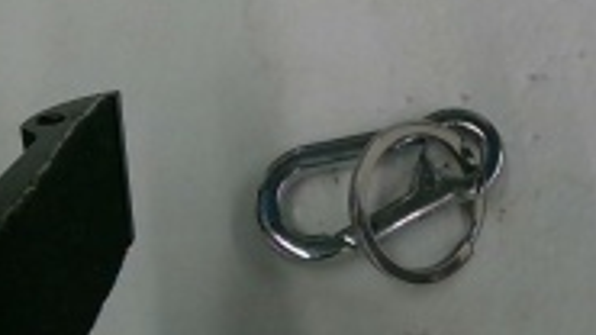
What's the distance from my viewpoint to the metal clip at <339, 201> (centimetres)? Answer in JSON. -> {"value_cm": 13.9}
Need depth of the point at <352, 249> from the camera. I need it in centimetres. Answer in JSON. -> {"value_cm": 13.3}
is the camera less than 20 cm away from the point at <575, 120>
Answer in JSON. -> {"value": true}
